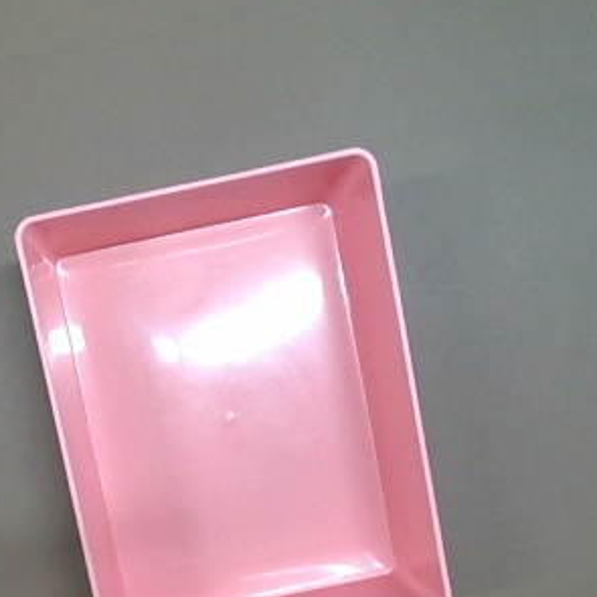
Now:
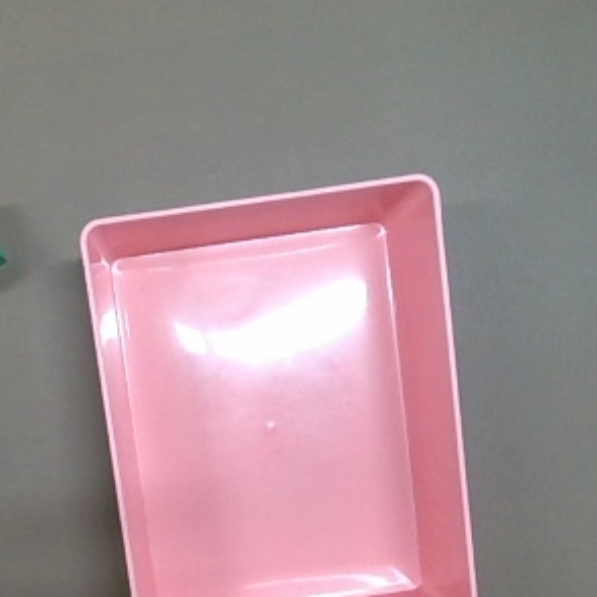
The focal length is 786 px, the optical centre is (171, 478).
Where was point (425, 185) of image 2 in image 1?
[363, 158]
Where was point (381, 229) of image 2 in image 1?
[326, 209]
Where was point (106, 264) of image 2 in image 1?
[49, 264]
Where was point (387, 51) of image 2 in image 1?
[320, 29]
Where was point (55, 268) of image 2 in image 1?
out of view
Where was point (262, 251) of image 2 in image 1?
[207, 240]
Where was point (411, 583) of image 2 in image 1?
[385, 568]
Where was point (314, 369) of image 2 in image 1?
[269, 356]
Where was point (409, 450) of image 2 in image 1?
[372, 432]
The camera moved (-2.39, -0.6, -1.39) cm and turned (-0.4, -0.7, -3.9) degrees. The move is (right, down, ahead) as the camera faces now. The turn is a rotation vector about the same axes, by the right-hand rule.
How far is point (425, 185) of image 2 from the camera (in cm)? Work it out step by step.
Same point in image 1: (363, 158)
Lens distortion: small
Without the rotation = (363, 158) rotated by (0.4, 0.7, 3.9) degrees = (395, 165)
Shift in x = 395 − 425 = -30 px
Pixels from centre = 395 − 171 = 224 px
Depth = (focal length × move right − pixels from centre × move ahead) ÷ shift = (786 × (-2.39) − 224 × (-1.39)) ÷ (-30) = (-1878.54 − (-311.36)) ÷ (-30) = -1567.18 ÷ (-30) = 52.2 cm
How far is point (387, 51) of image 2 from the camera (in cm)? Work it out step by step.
Same point in image 1: (320, 29)
Lens distortion: too large to triangulate
Depth by eye ≈ 59.4 cm
